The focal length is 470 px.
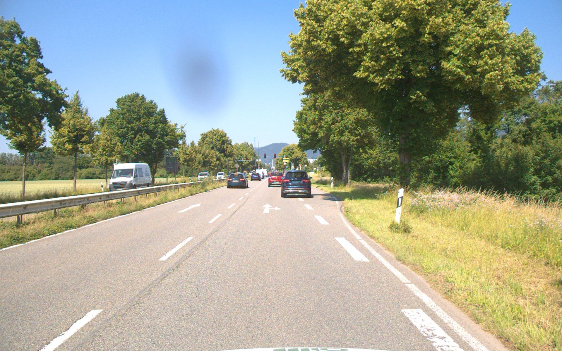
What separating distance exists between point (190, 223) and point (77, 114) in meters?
42.6

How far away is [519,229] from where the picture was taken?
9.19 meters

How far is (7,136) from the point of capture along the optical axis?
40.6m

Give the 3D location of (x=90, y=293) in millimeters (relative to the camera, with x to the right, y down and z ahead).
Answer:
(-2512, 1482, 6094)

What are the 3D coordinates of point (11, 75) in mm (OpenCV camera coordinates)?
(-16296, -5516, 28095)

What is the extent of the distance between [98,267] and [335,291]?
4.02 m

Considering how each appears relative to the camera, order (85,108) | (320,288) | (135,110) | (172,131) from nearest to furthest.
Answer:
(320,288) → (85,108) → (135,110) → (172,131)

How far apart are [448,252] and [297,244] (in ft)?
10.1

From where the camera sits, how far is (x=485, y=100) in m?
26.2

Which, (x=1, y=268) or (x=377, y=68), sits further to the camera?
(x=377, y=68)

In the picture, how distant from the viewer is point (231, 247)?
9.66 meters

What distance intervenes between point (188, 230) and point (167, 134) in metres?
61.6

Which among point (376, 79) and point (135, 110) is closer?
point (376, 79)

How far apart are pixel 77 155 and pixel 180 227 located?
43437mm

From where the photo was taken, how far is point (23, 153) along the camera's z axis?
135ft

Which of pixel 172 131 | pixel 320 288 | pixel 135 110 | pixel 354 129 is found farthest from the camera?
pixel 172 131

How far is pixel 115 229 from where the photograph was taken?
12.9 m

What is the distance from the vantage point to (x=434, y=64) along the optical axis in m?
22.9

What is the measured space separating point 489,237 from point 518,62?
15.7 m

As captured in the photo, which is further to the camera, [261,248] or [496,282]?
[261,248]

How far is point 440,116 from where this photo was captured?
25557 millimetres

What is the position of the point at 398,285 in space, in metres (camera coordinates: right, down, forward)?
(1.56, 1.48, 6.53)

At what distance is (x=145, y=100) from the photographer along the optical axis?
236 ft
